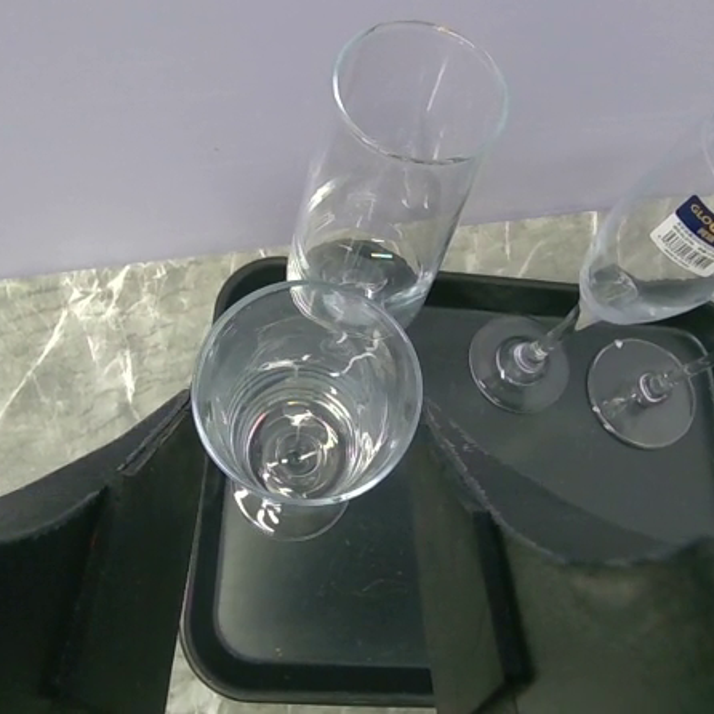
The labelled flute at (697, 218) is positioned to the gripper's right.
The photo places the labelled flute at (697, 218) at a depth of 20.6 centimeters.
